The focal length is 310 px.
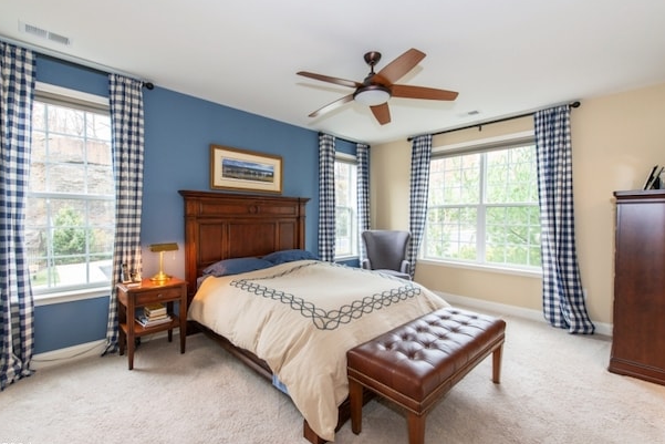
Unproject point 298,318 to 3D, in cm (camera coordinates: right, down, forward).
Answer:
(-23, 65, 208)

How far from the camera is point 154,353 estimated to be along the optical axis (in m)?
2.82

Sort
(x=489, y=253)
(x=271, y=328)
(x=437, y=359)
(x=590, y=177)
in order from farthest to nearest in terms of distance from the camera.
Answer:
(x=489, y=253) → (x=590, y=177) → (x=271, y=328) → (x=437, y=359)

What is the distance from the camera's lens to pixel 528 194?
402 centimetres

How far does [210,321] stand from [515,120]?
4213 millimetres

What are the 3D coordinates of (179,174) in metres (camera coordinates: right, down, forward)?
(-1.65, -0.51, 3.32)

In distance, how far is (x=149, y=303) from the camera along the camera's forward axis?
2671mm

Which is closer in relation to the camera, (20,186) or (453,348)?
(453,348)

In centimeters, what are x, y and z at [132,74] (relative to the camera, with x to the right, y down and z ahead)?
(-187, -137, 287)

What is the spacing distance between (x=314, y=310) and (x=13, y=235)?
2354mm

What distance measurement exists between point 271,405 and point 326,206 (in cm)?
303

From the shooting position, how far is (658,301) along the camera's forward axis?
2.49 m

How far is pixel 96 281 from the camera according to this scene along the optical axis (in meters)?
2.87

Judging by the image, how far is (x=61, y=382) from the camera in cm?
232

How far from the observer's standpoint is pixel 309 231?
465 centimetres

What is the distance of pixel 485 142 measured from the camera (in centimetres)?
422

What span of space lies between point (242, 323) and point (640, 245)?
10.7 ft

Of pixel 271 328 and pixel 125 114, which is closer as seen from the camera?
pixel 271 328

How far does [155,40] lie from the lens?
2.32 m

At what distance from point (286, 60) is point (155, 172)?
5.67 ft

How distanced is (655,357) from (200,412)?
3420 mm

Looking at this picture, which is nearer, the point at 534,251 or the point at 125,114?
the point at 125,114

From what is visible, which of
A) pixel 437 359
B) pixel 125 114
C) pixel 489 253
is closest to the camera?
pixel 437 359
